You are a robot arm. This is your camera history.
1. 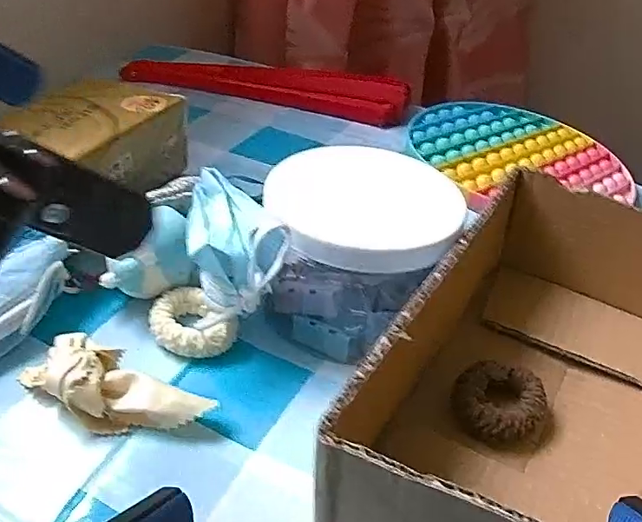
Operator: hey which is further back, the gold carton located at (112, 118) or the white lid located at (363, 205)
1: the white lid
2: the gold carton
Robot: 2
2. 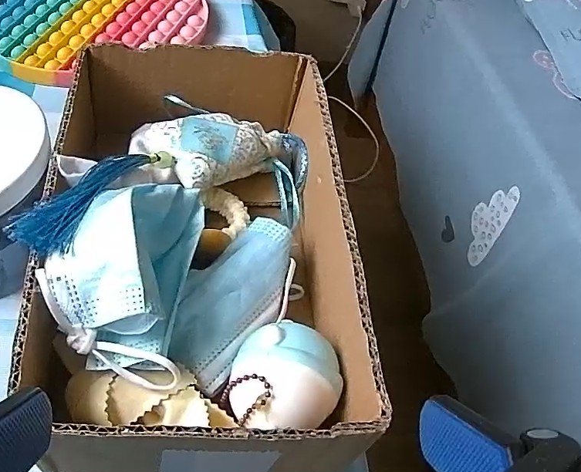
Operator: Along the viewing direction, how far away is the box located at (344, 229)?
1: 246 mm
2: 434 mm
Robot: 1
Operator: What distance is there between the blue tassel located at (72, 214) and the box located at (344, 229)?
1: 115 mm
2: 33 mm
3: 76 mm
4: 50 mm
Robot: 1
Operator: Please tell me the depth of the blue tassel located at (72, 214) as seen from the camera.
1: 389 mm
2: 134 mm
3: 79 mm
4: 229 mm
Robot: 4
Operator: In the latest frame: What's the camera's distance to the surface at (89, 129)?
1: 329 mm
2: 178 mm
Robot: 1
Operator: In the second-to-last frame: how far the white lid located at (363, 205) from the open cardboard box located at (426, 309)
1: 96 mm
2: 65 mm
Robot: 2
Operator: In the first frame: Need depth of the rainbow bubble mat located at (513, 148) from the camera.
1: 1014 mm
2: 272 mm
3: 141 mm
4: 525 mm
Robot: 4
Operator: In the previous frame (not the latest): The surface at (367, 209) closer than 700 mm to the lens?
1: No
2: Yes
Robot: 2
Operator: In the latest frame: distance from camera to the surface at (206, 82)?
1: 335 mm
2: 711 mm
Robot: 1
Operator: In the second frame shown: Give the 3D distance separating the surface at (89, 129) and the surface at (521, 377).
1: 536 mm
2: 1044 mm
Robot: 1
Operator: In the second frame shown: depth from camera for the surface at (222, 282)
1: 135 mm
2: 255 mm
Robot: 2
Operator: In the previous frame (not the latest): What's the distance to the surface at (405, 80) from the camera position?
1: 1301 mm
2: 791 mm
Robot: 2
